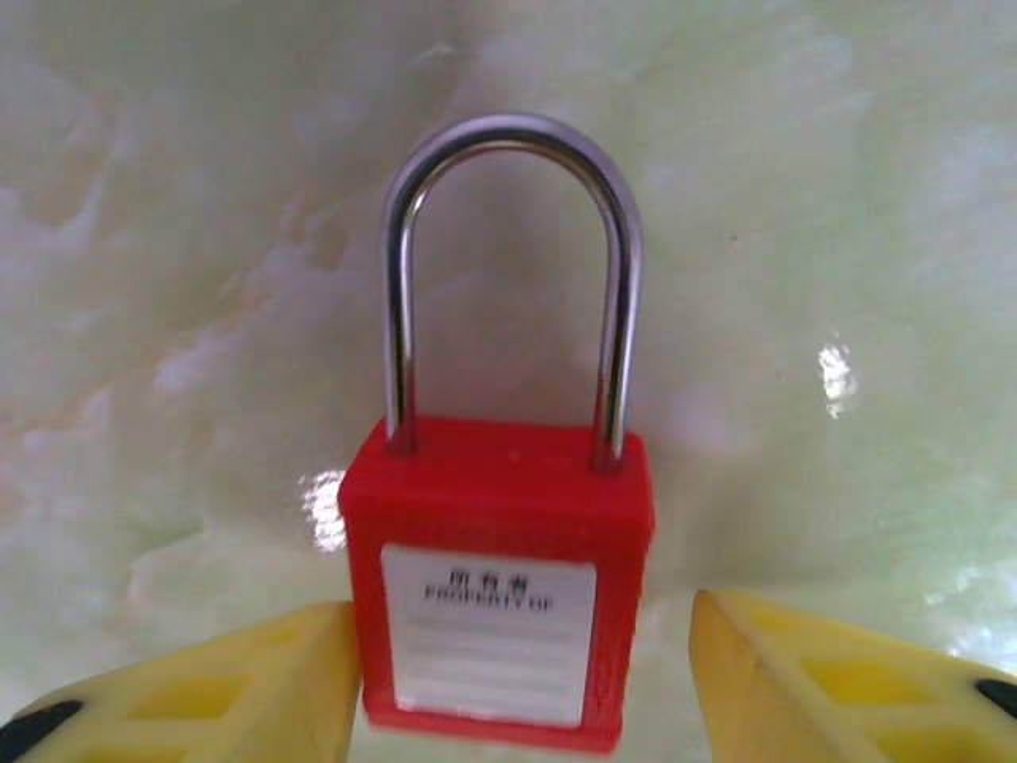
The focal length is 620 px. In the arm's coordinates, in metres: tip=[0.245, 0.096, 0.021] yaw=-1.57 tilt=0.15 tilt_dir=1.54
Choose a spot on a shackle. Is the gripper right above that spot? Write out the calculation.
Shackle: at (542, 135)
Where the gripper would land: (524, 625)
Gap right in the picture ≈ 0.002 m
Gap up in the picture ≈ 0.068 m
Picture right, in the arm's axes = (cos(yaw), sin(yaw)) = (cos(-1.57), sin(-1.57)) = (0.001, -1.000)
Picture up, in the arm's axes = (-sin(yaw), cos(yaw)) = (1.000, 0.001)
Move = gap right · picture right + gap up · picture up = 0.002 · (0.001, -1.000) + 0.068 · (1.000, 0.001) = (0.068, -0.002) m
New position = tip + move = (0.245, 0.096) + (0.068, -0.002) = (0.313, 0.094) m
Distance to move = √(0.068² + (-0.002)²) = 0.068 m
Lined up (within 0.02 m)? 0.068 ≥ 0.02, so no
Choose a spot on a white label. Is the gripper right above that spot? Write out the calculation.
White label: at (488, 631)
Where the gripper would land: (524, 625)
Gap right in the picture ≈ -0.003 m
Gap up in the picture ≈ 0.008 m
Picture right, in the arm's axes = (cos(yaw), sin(yaw)) = (cos(-1.57), sin(-1.57)) = (0.001, -1.000)
Picture up, in the arm's axes = (-sin(yaw), cos(yaw)) = (1.000, 0.001)
Move = gap right · picture right + gap up · picture up = -0.003 · (0.001, -1.000) + 0.008 · (1.000, 0.001) = (0.008, 0.003) m
New position = tip + move = (0.245, 0.096) + (0.008, 0.003) = (0.253, 0.099) m
Distance to move = √(0.008² + 0.003²) = 0.009 m
Lined up (within 0.02 m)? 0.009 < 0.02, so yes
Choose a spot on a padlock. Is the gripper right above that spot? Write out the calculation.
Padlock: at (499, 539)
Where the gripper would land: (524, 625)
Gap right in the picture ≈ -0.001 m
Gap up in the picture ≈ 0.024 m
Picture right, in the arm's axes = (cos(yaw), sin(yaw)) = (cos(-1.57), sin(-1.57)) = (0.001, -1.000)
Picture up, in the arm's axes = (-sin(yaw), cos(yaw)) = (1.000, 0.001)
Move = gap right · picture right + gap up · picture up = -0.001 · (0.001, -1.000) + 0.024 · (1.000, 0.001) = (0.024, 0.001) m
New position = tip + move = (0.245, 0.096) + (0.024, 0.001) = (0.269, 0.097) m
Distance to move = √(0.024² + 0.001²) = 0.024 m
Lined up (within 0.02 m)? 0.024 ≥ 0.02, so no
